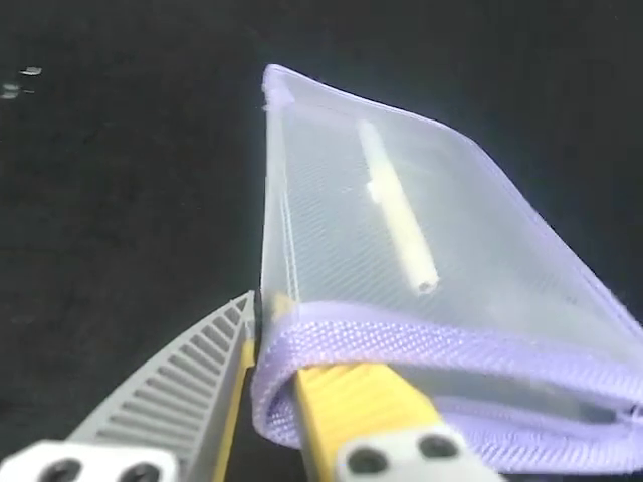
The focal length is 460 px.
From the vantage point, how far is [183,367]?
0.100 metres

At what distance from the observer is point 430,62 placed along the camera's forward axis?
0.297 meters

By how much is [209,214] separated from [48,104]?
0.353ft

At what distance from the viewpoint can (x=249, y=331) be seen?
0.120m

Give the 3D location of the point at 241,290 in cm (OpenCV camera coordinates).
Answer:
(-4.2, 3.4, 27.9)

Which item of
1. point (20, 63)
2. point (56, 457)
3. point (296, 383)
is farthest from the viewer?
point (20, 63)

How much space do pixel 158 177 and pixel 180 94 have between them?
0.051 meters

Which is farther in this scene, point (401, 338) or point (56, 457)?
point (401, 338)

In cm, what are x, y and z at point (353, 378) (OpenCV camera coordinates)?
(0.9, 3.1, 9.8)

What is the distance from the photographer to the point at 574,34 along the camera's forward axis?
1.036 feet

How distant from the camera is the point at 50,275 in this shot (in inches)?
10.23

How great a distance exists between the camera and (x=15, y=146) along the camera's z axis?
0.840 ft

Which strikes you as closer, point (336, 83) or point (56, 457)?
point (56, 457)

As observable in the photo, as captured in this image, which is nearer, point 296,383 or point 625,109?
point 296,383

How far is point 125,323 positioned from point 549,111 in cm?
30.6

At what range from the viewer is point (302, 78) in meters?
0.283

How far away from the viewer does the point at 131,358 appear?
0.268 metres

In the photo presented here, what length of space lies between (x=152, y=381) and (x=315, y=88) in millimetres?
227

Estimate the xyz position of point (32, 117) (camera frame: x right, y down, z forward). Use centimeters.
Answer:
(-15.6, -6.6, 25.8)

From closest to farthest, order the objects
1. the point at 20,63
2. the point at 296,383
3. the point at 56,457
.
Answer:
the point at 56,457 < the point at 296,383 < the point at 20,63

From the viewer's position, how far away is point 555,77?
1.025 ft

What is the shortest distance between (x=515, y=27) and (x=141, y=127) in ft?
0.826

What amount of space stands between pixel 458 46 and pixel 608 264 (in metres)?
0.185
